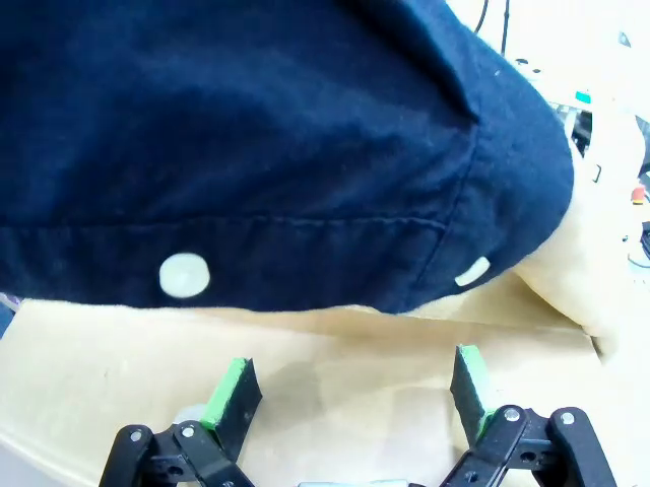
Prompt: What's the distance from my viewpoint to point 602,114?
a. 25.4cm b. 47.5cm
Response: b

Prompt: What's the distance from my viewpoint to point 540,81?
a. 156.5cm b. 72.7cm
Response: a

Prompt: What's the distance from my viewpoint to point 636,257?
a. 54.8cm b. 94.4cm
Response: a

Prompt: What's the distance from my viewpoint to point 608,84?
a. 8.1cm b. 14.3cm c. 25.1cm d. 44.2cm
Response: d

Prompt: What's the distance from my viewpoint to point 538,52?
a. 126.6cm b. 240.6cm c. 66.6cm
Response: b

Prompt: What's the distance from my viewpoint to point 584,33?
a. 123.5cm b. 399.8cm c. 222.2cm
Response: c

